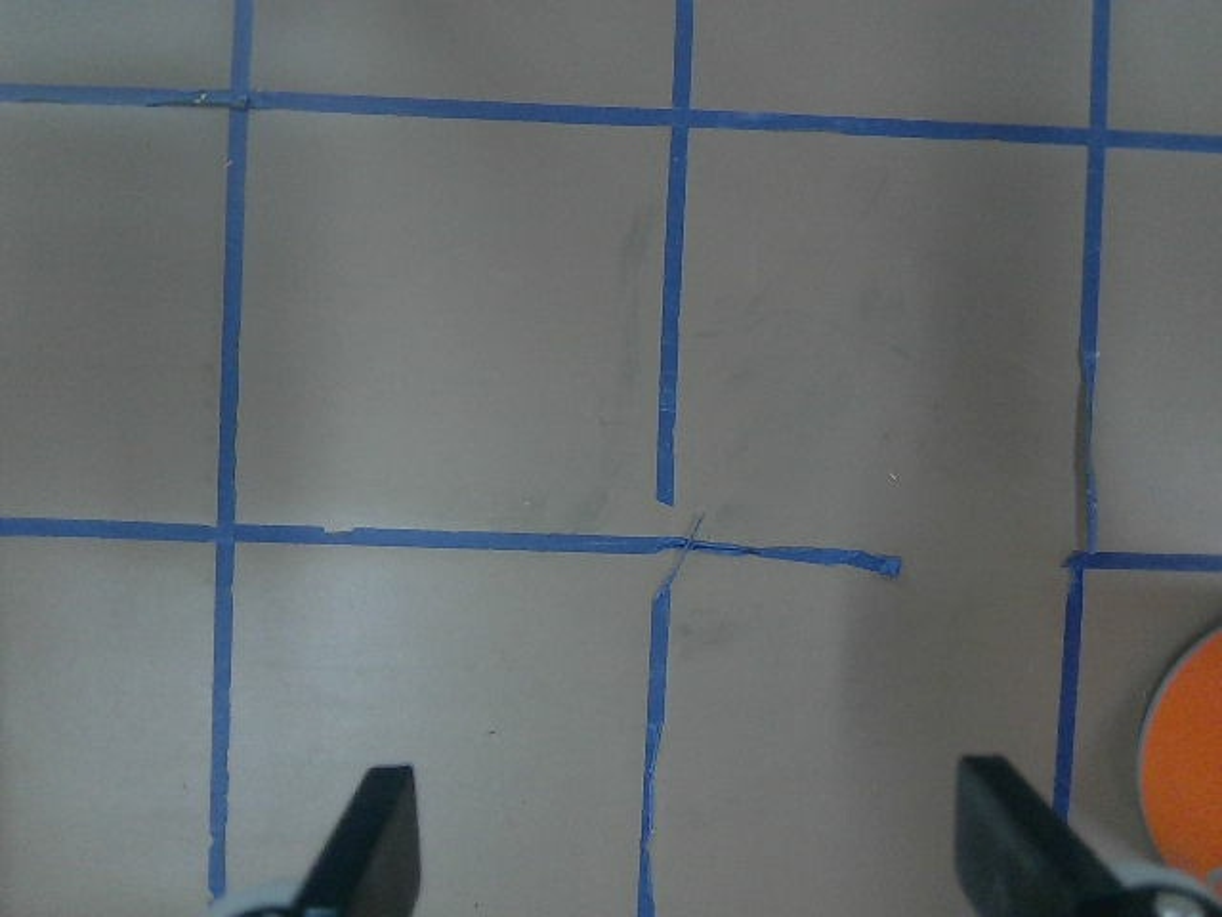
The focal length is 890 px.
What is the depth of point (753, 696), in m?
0.50
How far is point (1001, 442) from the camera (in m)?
0.50
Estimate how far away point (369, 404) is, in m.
0.49
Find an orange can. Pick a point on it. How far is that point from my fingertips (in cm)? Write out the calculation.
Where the fingertips would meet: pixel (680, 781), depth ≈ 16.0 cm
Orange can: pixel (1194, 765), depth ≈ 48.7 cm
Forward = object depth - fingertip depth = 48.7 - 16.0 = 32.7 cm
Right of the fingertips ≈ 30.9 cm
Down from the fingertips ≈ 11.0 cm
Total distance = √(forward² + right² + down²) = √(32.7² + 30.9² + 11.0²) = 46.3 cm
